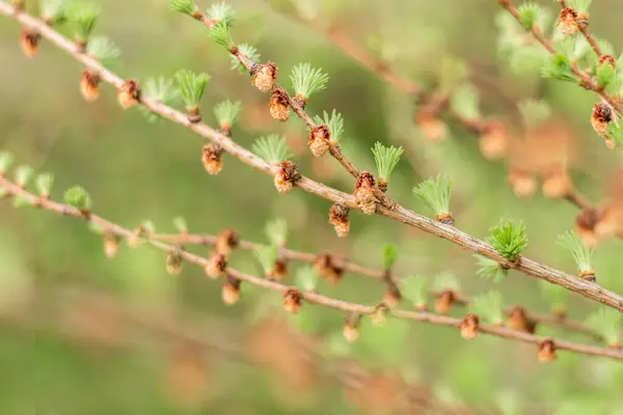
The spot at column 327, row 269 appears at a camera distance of 32.5 centimetres.
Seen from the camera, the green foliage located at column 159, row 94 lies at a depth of 29.5 centimetres.
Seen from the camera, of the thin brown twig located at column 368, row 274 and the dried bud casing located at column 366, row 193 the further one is the thin brown twig.
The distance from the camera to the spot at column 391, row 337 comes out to 39.5 centimetres.
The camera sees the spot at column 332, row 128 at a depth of 26.5 centimetres.
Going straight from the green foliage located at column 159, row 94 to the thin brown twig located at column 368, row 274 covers 7.6 centimetres.
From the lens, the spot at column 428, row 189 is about 27.2 centimetres away.
